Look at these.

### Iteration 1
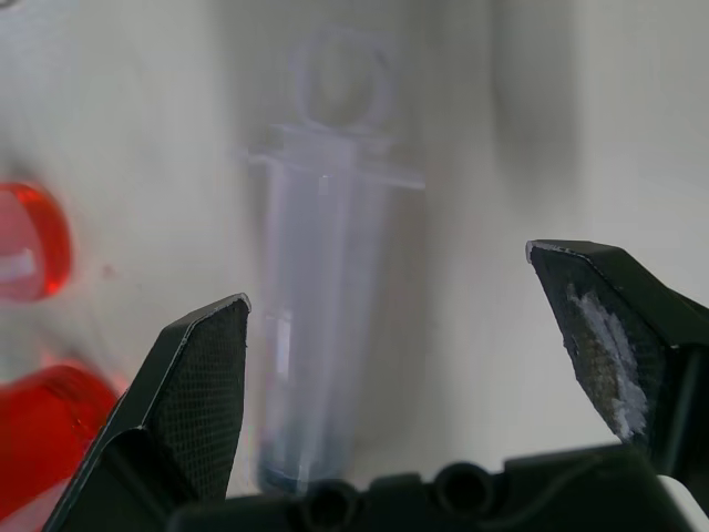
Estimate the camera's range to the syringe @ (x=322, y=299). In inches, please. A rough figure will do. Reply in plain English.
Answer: It's roughly 6 inches from the lens.
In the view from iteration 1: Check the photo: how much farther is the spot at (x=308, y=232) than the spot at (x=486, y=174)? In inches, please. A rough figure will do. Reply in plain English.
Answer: Around 1 inch, I think.
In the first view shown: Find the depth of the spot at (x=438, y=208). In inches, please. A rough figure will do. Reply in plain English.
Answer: 5 inches.

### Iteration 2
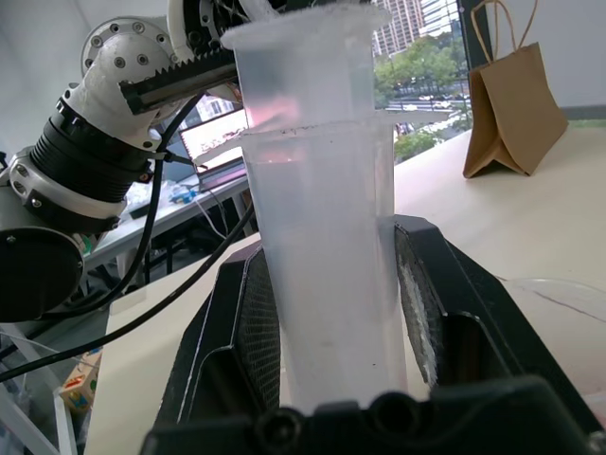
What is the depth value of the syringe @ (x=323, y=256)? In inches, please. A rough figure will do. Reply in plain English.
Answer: About 3 inches from the camera.
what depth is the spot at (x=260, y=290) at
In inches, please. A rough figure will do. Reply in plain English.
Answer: 3 inches or so.
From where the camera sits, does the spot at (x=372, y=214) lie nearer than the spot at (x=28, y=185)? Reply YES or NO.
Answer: YES
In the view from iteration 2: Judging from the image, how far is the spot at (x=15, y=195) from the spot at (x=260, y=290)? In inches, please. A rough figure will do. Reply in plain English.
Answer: About 8 inches apart.

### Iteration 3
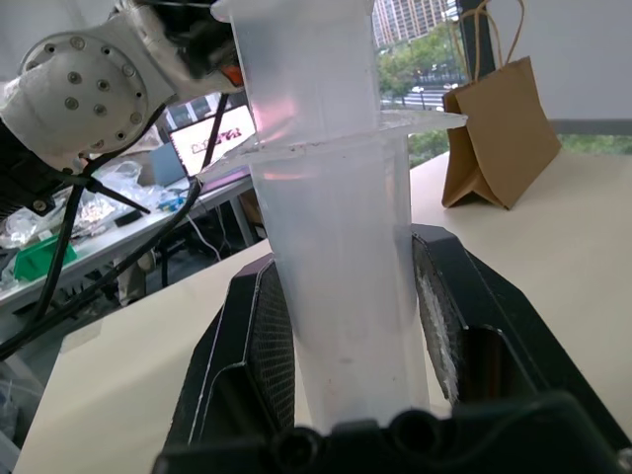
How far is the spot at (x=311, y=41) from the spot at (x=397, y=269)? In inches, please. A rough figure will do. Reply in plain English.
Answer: 2 inches or so.
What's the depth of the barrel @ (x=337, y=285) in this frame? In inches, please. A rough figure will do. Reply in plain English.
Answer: About 3 inches from the camera.
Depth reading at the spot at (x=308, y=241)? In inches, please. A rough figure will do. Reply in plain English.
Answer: Looks like 3 inches.
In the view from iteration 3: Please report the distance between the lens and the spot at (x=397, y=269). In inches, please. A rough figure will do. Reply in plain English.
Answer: Depth: 3 inches.
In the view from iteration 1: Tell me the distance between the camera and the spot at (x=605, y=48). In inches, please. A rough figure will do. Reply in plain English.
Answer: I'd estimate 4 inches.
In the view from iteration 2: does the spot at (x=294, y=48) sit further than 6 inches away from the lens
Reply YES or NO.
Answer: NO
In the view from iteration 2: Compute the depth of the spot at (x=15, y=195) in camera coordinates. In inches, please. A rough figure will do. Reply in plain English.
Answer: Roughly 9 inches.
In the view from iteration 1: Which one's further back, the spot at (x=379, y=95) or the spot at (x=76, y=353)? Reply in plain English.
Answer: the spot at (x=76, y=353)
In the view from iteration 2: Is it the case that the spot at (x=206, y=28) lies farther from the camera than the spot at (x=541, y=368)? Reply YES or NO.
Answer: YES
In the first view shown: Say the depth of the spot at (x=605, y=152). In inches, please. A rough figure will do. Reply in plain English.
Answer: Roughly 5 inches.
